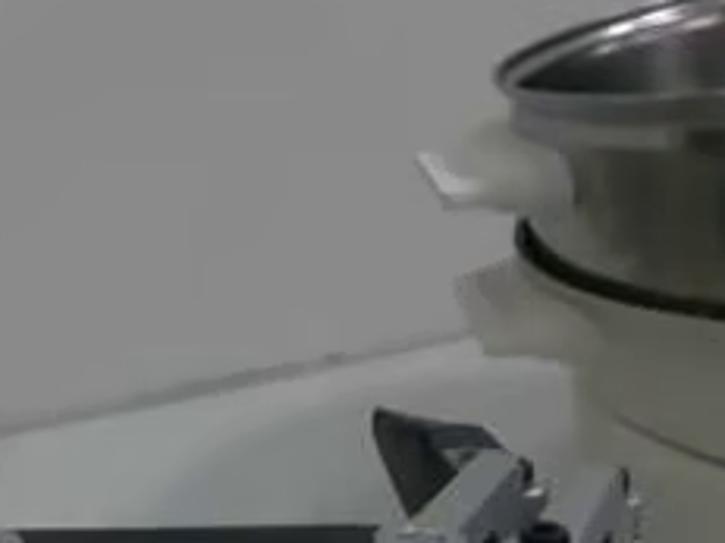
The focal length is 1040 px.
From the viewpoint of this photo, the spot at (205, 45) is 0.702 m away.
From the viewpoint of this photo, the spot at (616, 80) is 0.533 m away.
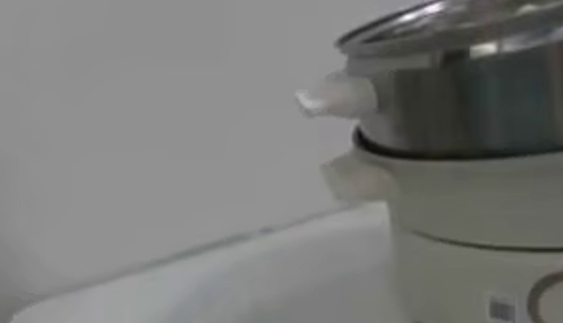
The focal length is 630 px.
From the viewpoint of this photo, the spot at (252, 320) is 0.569 m away.
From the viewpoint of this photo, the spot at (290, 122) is 0.766 m away.
